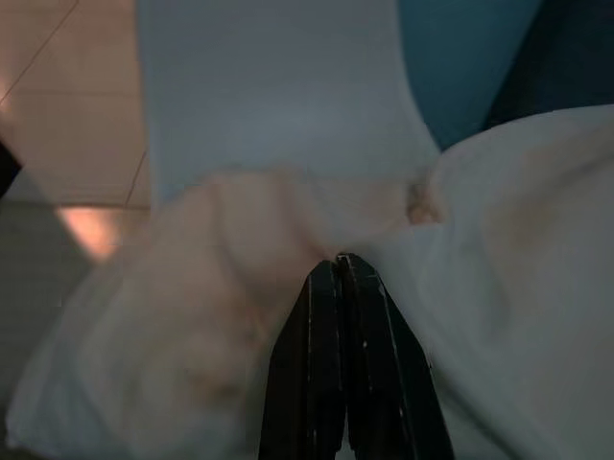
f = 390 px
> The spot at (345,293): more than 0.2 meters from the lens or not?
no
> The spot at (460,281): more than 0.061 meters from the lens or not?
yes
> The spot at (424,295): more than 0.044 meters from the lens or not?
yes
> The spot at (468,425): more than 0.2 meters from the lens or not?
no
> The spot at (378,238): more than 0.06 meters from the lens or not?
yes
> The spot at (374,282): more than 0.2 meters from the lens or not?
no
